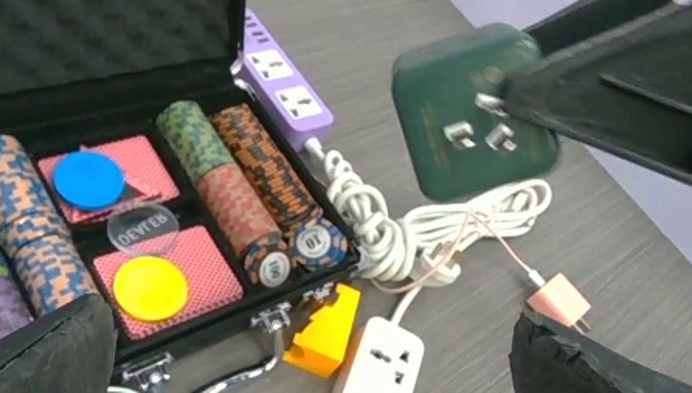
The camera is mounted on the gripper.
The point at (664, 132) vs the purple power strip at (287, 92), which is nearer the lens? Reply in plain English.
Of the point at (664, 132) and the purple power strip at (287, 92), the camera is closer to the point at (664, 132).
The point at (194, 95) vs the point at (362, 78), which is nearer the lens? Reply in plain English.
Of the point at (194, 95) and the point at (362, 78), the camera is closer to the point at (194, 95).
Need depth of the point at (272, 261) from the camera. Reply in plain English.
The distance between the lens and the point at (272, 261) is 49.0 centimeters.
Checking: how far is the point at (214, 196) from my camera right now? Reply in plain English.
Measured from the camera, the point at (214, 196) is 50.6 centimeters away.
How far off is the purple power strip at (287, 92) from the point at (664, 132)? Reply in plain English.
The straight-line distance between the point at (664, 132) and the purple power strip at (287, 92) is 41.3 centimeters.
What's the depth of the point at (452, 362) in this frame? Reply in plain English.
The camera's distance to the point at (452, 362) comes out to 54.7 centimeters.
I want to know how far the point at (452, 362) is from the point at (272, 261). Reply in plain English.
Going straight from the point at (452, 362) to the point at (272, 261) covers 17.6 centimeters.
